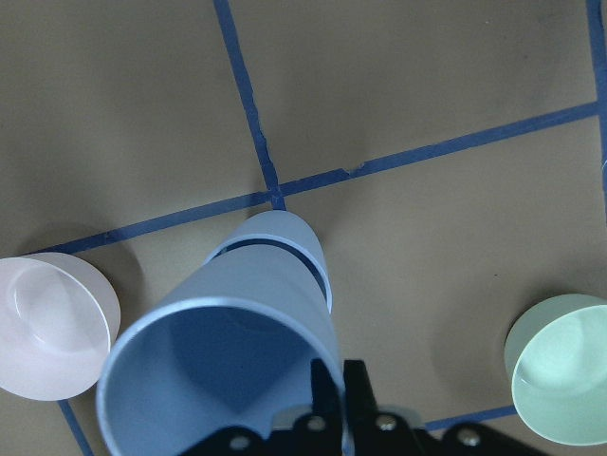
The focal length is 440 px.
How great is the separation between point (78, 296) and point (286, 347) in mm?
222

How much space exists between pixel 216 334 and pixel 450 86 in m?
0.229

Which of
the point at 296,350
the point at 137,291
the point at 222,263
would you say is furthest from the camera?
the point at 137,291

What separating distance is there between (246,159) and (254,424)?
0.198 metres

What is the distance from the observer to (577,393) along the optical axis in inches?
14.47

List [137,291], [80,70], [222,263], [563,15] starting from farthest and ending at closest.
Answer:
[137,291]
[80,70]
[563,15]
[222,263]

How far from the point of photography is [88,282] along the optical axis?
0.320 meters

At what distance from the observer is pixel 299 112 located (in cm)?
31.7

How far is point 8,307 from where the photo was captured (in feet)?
1.187

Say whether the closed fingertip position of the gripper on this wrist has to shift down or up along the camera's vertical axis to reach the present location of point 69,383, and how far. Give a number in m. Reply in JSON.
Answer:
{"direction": "down", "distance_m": 0.066}

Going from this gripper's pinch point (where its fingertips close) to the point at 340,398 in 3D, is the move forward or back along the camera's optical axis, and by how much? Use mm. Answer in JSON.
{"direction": "back", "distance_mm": 28}

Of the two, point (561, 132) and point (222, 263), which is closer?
point (222, 263)

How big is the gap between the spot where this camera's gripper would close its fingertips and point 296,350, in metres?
0.062

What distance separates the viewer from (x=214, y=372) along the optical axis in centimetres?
20.0

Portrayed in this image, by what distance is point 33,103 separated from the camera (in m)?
0.322

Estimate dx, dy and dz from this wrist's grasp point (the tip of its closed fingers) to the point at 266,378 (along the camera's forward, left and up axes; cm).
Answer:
(4.8, 3.0, -1.3)

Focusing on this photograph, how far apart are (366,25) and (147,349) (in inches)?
9.79

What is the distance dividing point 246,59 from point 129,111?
94mm

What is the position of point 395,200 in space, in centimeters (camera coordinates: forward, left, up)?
(33.3, -6.8, 2.0)

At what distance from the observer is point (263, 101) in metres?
0.316

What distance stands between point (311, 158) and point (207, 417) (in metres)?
0.201

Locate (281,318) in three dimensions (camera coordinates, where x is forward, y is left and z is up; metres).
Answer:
(0.131, 0.007, -0.027)

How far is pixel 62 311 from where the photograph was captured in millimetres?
366

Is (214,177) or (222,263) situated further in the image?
(214,177)

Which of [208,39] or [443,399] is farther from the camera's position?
[443,399]

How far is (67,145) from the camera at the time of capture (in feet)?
1.082

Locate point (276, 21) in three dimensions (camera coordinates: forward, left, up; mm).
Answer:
(301, 20, 141)
